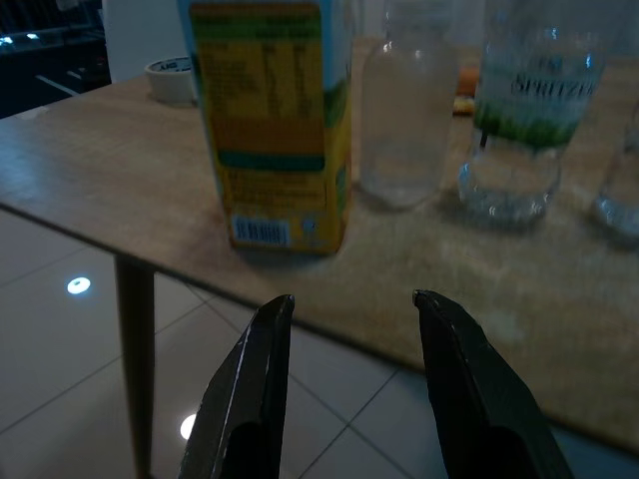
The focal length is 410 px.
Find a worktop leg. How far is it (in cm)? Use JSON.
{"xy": [134, 279], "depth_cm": 52.4}
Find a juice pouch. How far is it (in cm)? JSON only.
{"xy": [272, 60], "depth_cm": 17.7}
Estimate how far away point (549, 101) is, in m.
0.222
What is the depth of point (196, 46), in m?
0.181
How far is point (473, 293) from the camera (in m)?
0.210
